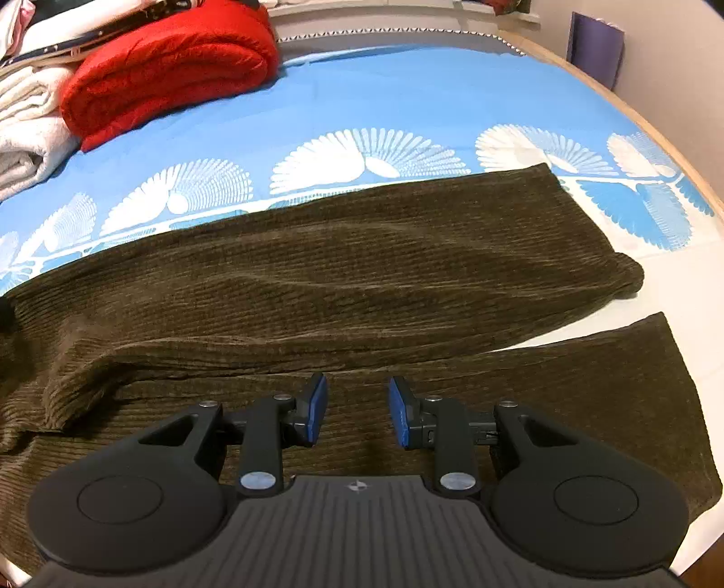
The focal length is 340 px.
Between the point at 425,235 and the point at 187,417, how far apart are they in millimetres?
300

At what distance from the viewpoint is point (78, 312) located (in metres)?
0.298

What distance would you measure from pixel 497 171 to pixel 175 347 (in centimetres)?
45.0

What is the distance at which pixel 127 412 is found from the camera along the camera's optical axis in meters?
0.249

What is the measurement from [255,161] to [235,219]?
16.6 cm

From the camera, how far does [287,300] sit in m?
0.307

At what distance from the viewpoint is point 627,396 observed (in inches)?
9.43

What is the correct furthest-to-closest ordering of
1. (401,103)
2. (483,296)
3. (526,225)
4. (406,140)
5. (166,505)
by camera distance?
(401,103) > (406,140) > (526,225) > (483,296) > (166,505)

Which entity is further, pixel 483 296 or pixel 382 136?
pixel 382 136

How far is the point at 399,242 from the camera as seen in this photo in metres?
0.334

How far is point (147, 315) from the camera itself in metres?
0.306

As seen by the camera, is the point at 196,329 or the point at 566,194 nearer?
the point at 196,329

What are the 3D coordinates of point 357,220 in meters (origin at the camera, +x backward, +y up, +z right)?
(-0.362, 0.090, -0.002)

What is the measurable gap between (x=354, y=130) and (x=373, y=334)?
1.240ft

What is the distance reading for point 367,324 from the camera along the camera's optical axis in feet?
0.953

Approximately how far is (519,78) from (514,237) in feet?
2.035

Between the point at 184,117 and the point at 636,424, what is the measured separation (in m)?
0.940

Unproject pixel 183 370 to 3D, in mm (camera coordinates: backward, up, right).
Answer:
(-271, -60, -157)

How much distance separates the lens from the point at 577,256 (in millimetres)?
322

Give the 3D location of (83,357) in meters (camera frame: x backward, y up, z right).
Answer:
(-0.254, -0.054, -0.278)

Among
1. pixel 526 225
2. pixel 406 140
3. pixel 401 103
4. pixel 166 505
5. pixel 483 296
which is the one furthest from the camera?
pixel 401 103

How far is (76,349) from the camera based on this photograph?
25.6 cm

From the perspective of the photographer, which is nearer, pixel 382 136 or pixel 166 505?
pixel 166 505
